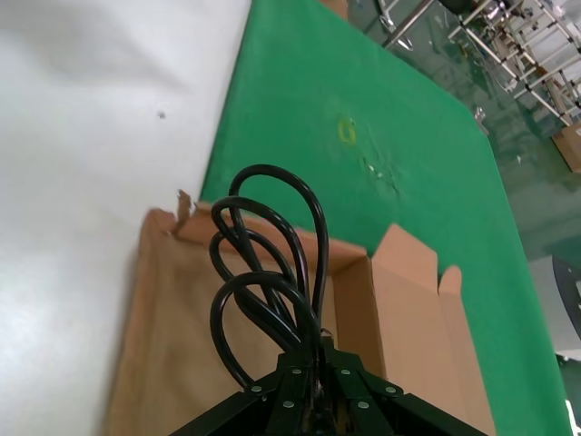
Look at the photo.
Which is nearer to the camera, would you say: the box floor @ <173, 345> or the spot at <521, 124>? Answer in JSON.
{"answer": "box floor @ <173, 345>"}
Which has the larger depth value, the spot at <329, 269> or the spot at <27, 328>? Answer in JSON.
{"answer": "spot at <329, 269>"}
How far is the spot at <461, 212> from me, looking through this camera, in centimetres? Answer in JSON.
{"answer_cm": 59.4}
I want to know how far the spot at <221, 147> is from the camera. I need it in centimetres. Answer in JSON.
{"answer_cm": 37.0}
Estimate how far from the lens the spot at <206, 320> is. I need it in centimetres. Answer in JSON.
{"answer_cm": 28.2}
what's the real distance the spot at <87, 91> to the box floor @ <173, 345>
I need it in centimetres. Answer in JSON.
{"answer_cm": 24.0}
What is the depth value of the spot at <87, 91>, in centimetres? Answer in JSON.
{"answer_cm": 32.1}
